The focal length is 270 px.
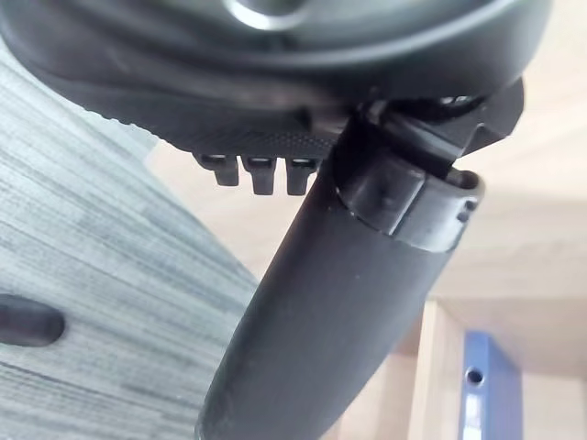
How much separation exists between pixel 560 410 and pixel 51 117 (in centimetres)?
114.1

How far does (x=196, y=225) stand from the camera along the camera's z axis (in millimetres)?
678

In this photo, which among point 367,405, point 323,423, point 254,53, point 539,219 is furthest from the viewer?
point 367,405

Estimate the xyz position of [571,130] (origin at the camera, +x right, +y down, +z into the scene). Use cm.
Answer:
(21.9, -8.5, 22.2)

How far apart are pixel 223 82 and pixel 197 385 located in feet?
2.375

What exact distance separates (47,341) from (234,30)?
0.642 metres

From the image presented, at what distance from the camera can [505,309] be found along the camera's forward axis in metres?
0.399

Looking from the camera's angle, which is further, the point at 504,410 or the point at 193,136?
the point at 504,410

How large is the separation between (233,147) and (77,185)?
24.60 inches

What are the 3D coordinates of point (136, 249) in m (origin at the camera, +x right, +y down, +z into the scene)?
(-0.356, 0.032, 0.583)

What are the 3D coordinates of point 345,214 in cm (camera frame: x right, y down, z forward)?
(0.7, -0.4, 4.9)

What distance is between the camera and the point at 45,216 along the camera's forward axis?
1.622ft

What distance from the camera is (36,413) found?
0.441 meters

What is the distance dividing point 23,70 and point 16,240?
0.323 meters

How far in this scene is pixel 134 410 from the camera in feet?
1.758

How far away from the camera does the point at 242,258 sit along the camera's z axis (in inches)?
25.97

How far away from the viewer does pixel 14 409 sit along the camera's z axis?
42.4 centimetres

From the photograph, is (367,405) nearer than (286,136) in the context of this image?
No

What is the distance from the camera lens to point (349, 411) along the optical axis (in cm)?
79.5

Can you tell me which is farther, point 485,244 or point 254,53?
point 485,244

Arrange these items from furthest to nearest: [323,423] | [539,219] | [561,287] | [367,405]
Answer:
[367,405] → [561,287] → [539,219] → [323,423]

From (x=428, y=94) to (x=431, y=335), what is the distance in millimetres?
456

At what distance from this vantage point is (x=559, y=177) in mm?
249
